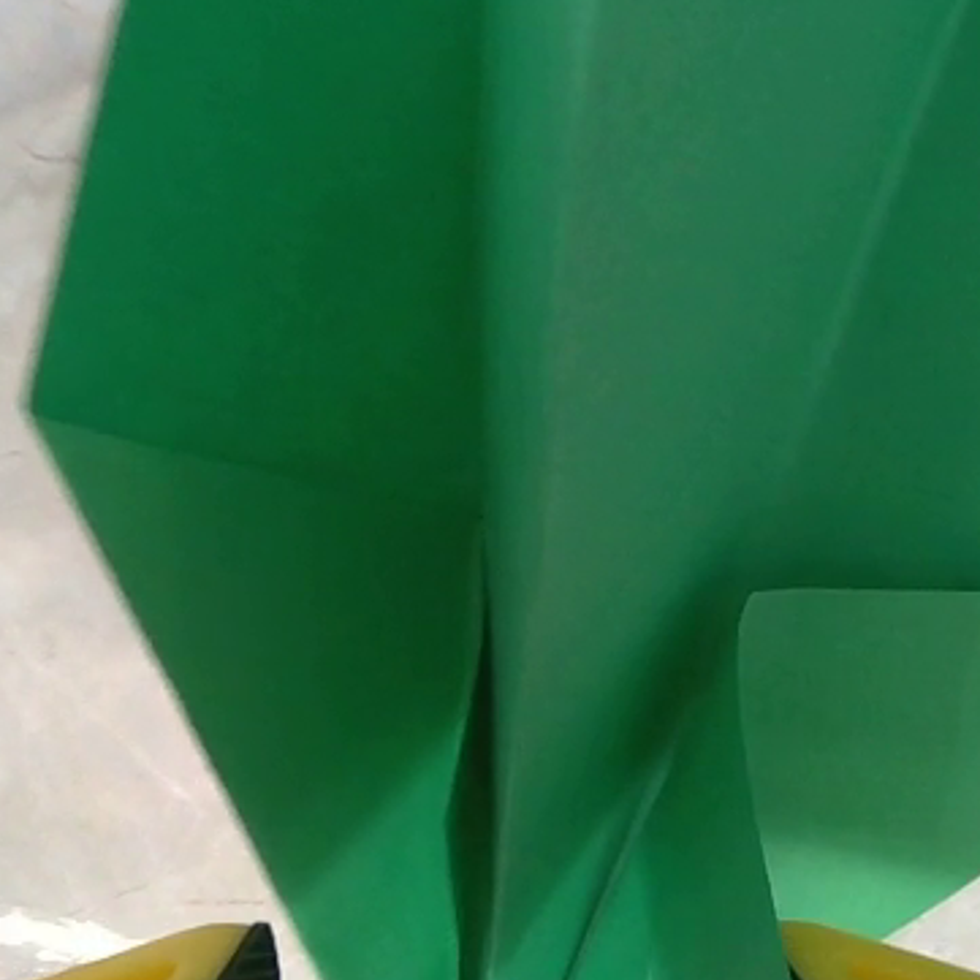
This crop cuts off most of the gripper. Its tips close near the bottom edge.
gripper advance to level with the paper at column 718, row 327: 2 centimeters.
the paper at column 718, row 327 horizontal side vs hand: Right.
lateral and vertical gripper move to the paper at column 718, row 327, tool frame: 2 centimeters right, 5 centimeters up.
